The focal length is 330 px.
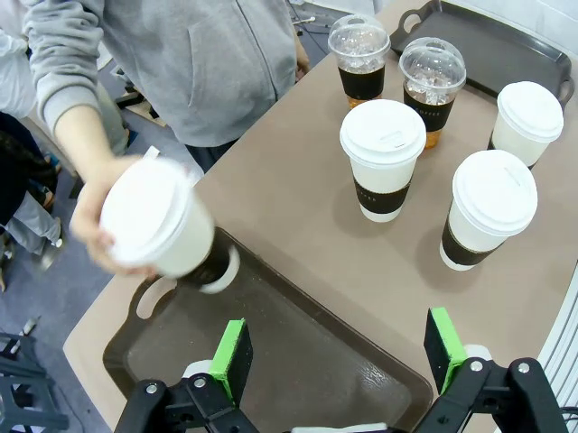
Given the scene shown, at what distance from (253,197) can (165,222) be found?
270 millimetres

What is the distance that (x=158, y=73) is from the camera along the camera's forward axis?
1.714 feet

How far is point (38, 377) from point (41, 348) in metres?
0.225

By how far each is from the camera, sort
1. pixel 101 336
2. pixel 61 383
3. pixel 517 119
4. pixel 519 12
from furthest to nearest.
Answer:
pixel 61 383 → pixel 519 12 → pixel 101 336 → pixel 517 119

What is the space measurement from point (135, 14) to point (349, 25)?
336mm

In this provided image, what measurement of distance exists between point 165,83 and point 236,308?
1.382 feet

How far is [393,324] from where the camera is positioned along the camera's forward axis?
385mm

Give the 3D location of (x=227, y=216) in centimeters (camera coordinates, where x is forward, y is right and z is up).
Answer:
(50.9, -9.7, 0.8)

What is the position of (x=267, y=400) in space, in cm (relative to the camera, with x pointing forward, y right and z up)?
(37.5, -2.7, -22.8)

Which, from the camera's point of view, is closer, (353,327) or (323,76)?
(353,327)

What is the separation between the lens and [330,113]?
0.559m

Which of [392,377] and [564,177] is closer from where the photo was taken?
[392,377]

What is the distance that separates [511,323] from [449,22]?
68.1 centimetres

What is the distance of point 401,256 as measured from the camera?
422 mm

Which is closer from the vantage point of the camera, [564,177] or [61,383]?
[564,177]

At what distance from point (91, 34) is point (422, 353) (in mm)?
637

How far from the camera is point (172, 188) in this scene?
0.258 meters

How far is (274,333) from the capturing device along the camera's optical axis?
0.413 meters

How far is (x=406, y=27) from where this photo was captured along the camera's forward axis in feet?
2.063

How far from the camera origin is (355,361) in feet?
1.233

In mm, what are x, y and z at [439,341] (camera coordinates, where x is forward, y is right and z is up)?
(107, 56, -45)

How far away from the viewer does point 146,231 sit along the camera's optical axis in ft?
0.817

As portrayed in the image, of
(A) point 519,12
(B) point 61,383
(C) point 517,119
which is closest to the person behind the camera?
(C) point 517,119
